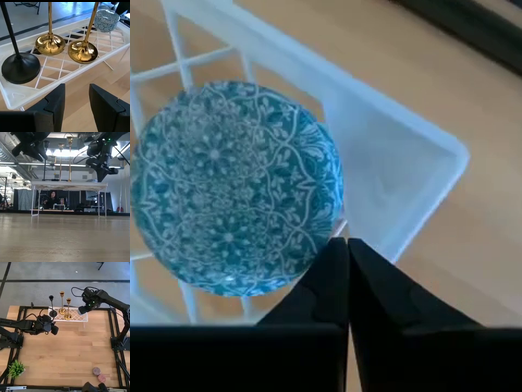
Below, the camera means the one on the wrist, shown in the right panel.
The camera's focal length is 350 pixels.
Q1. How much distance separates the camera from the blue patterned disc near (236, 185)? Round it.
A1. About 4 inches.

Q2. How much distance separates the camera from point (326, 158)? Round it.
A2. About 4 inches.

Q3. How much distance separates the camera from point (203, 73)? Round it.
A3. About 11 inches.

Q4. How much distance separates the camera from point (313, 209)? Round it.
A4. About 4 inches.

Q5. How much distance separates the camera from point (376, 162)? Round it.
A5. About 5 inches.

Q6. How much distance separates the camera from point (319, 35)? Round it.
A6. About 11 inches.

